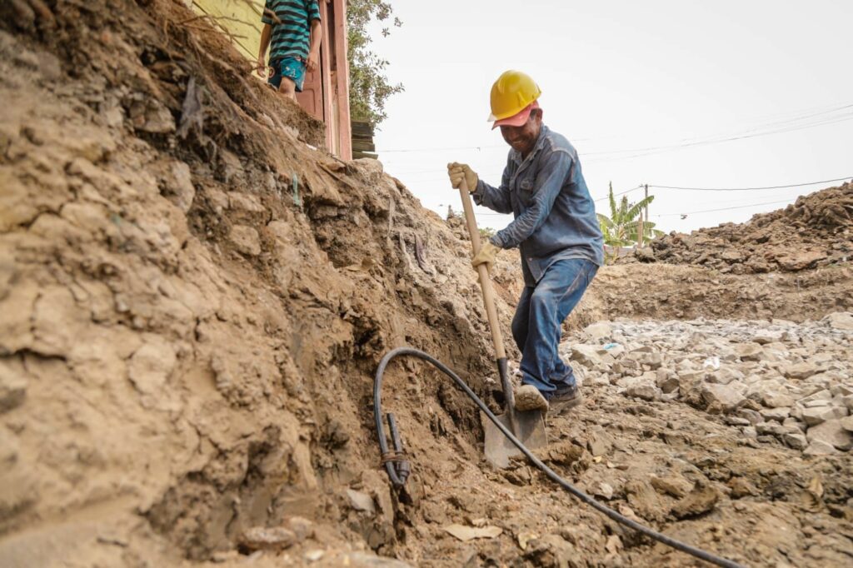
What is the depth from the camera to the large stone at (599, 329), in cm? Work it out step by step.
Edge pixels: (583, 335), (612, 328)
Physical span parallel to the image plane ~ 38.7 cm
Span in pixels = sqrt((612 - 583)**2 + (335 - 328)**2) = 30 px
Focal length ~ 510 px
Depth = focal length * physical span / span in pixels = 510 * 38.7 / 30 = 657.9 cm
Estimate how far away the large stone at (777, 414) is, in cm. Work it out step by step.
Edge pixels: (759, 411), (790, 411)
Physical span parallel to the image plane ~ 20.3 cm
Span in pixels = 790 - 759 = 31 px
Depth = focal length * physical span / span in pixels = 510 * 20.3 / 31 = 334.0 cm
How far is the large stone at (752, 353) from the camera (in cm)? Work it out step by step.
Edge pixels: (737, 351), (763, 351)
Physical span parallel to the image plane ~ 23.7 cm
Span in pixels = 763 - 737 = 26 px
Depth = focal length * physical span / span in pixels = 510 * 23.7 / 26 = 464.9 cm
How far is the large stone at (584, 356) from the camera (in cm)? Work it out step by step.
Edge pixels: (570, 358), (600, 358)
Physical span parallel to the image plane ~ 28.2 cm
Span in pixels = 600 - 570 = 30 px
Depth = focal length * physical span / span in pixels = 510 * 28.2 / 30 = 479.4 cm
